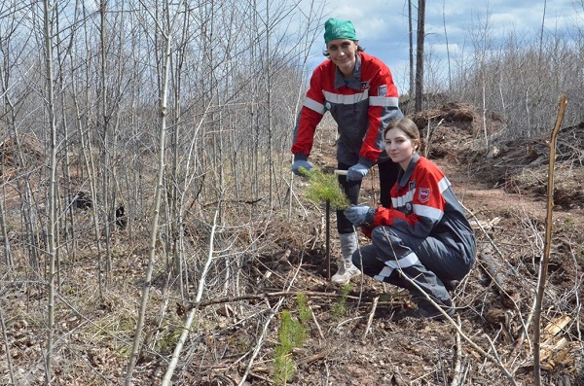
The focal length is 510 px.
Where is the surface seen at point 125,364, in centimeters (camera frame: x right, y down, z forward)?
(-82, 84, 251)

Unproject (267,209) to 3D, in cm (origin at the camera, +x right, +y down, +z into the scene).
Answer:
(-23, 15, 467)

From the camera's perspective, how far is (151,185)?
4.94 m

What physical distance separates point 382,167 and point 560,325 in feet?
4.11

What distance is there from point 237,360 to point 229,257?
977mm

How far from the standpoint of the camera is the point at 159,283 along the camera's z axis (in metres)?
3.40

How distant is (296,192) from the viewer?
563 centimetres

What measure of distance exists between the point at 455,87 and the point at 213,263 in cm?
1338

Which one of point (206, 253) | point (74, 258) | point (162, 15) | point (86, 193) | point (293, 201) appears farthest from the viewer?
point (293, 201)

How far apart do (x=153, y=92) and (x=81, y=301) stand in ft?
5.82

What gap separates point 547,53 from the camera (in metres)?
12.1

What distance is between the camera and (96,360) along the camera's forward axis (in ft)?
8.25

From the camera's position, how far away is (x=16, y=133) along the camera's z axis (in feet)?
8.59

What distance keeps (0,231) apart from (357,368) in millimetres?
3581

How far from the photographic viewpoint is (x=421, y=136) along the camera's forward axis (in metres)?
10.6

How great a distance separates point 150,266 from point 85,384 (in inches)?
40.8

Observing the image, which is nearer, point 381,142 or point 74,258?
point 381,142

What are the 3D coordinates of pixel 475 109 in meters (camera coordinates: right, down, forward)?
(3.97, -1.81, 11.09)

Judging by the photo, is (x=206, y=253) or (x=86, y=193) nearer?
(x=206, y=253)

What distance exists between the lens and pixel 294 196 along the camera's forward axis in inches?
193

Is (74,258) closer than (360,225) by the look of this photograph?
No

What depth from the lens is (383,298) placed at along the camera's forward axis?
113 inches

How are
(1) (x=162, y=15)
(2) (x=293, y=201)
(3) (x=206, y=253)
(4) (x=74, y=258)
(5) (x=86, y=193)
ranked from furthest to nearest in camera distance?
(2) (x=293, y=201)
(5) (x=86, y=193)
(4) (x=74, y=258)
(3) (x=206, y=253)
(1) (x=162, y=15)
